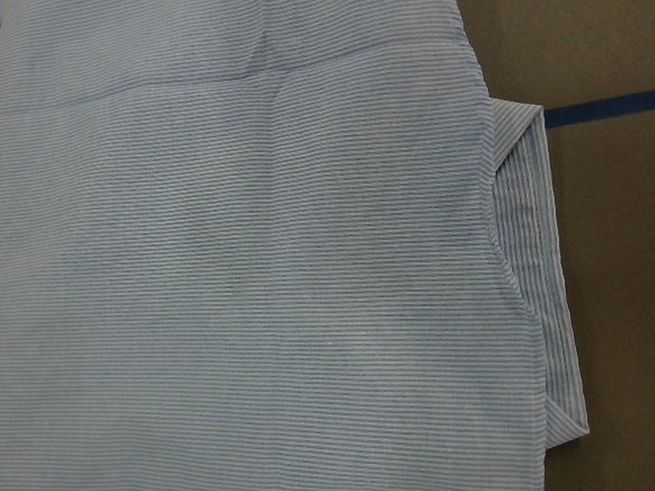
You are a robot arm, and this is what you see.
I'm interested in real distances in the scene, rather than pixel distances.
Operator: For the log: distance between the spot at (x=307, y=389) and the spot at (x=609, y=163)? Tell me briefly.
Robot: Estimated: 19.7 centimetres.
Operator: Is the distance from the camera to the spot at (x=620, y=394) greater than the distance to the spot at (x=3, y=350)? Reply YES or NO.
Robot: NO
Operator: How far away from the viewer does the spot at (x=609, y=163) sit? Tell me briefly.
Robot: It's about 26.6 centimetres away.
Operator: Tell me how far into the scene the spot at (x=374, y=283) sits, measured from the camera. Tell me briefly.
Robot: Estimated at 28.5 centimetres.
